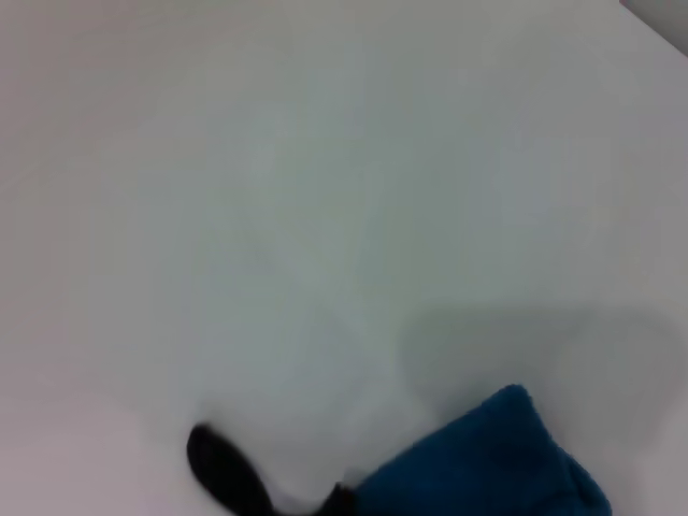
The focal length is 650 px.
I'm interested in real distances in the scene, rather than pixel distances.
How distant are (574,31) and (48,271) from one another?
24.7 cm

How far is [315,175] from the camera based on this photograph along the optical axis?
0.816 ft

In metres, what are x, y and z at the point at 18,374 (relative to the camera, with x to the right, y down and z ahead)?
(-0.105, 0.036, 0.207)

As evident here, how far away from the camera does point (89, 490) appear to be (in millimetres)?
207

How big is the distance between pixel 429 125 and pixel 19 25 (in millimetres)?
156

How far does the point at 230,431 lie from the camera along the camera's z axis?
0.222m

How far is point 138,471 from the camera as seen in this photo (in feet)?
0.695

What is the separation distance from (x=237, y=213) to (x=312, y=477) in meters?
0.097

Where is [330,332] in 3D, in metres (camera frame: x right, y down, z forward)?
(-0.008, 0.027, 0.236)

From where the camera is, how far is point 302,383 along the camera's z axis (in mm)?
232

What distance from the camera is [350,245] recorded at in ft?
0.809

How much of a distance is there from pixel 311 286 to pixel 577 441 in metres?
0.118

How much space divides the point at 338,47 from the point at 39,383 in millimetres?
165

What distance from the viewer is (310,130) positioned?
0.252 metres

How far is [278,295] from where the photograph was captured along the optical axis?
0.234 metres

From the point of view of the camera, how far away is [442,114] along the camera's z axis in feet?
0.890

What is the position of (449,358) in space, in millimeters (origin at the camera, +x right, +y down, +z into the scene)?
(37, 38, 247)

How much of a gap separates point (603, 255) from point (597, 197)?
2.7 cm
